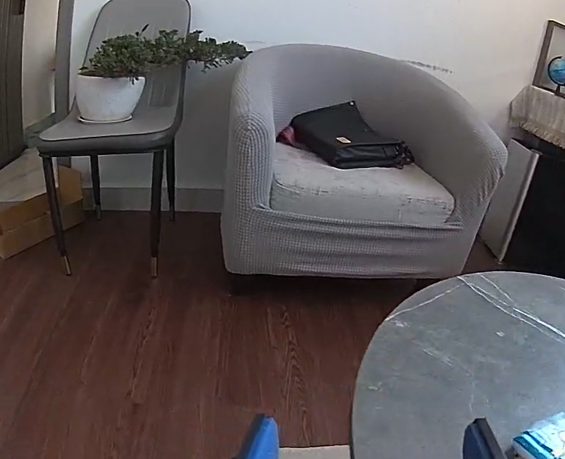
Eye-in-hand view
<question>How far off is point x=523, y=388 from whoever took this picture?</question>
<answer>0.28m.</answer>
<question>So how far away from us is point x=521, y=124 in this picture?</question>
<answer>1.57m.</answer>
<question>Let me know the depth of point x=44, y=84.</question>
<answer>2.57m.</answer>
